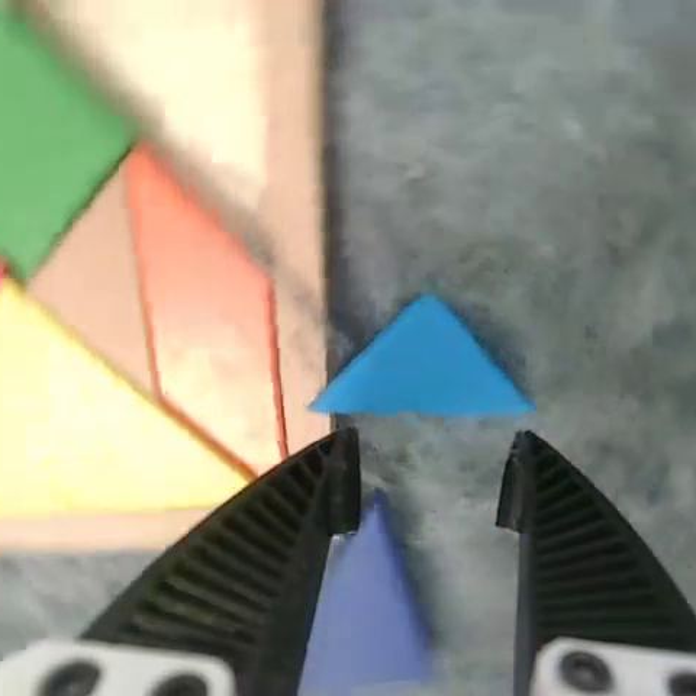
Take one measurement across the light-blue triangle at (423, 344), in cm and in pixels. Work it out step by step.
Real size: about 2.5 cm
Edge pixels: (422, 413), (424, 295)
Apparent size = sqrt((424 - 422)^2 + (413 - 295)^2) = 118 px
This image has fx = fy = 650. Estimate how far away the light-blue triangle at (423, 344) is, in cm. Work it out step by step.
Distance = focal length * real size / apparent size = 650 * 2.5 / 118 = 13.8 cm
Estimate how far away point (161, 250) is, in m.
0.131
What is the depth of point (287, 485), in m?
0.111
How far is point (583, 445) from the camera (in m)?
0.148
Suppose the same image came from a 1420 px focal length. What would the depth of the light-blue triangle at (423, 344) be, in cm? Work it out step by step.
Distance = focal length * real size / apparent size = 1420 * 2.5 / 118 = 30.1 cm
